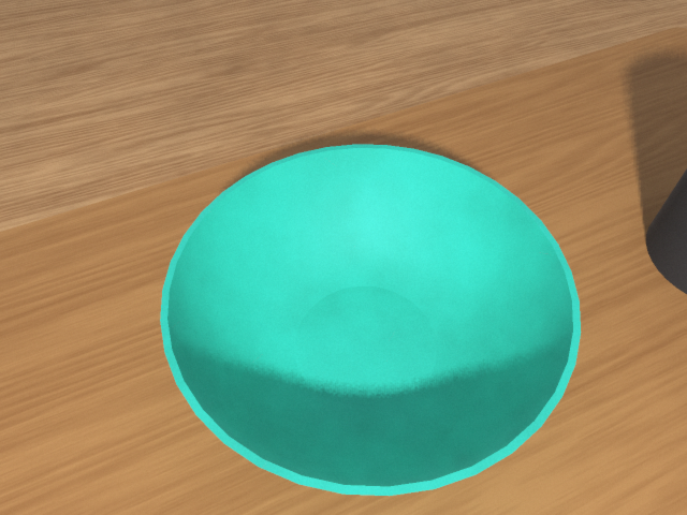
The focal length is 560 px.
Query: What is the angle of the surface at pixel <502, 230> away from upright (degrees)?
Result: 25°
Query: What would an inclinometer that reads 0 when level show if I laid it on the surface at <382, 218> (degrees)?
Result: 52°
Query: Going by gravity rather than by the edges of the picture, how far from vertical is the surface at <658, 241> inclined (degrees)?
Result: 0°
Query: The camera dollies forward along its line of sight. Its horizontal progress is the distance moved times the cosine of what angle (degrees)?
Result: 52°
